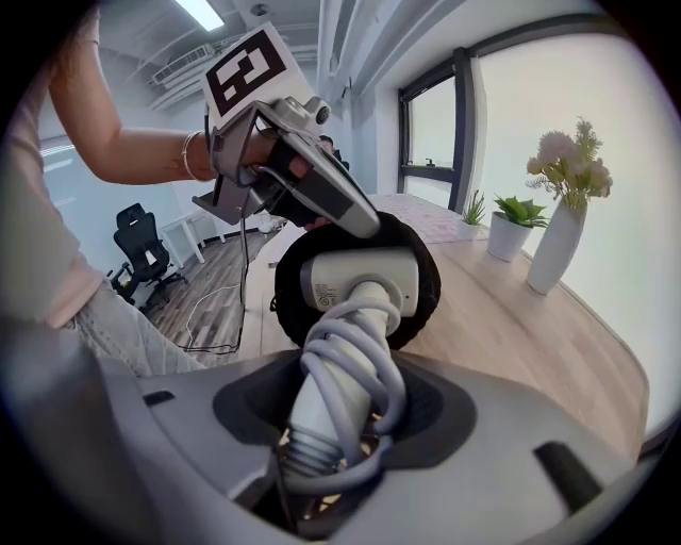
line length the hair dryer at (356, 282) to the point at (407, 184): 1.979 meters
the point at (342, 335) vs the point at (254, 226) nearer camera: the point at (342, 335)
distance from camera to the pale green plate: no pale green plate visible
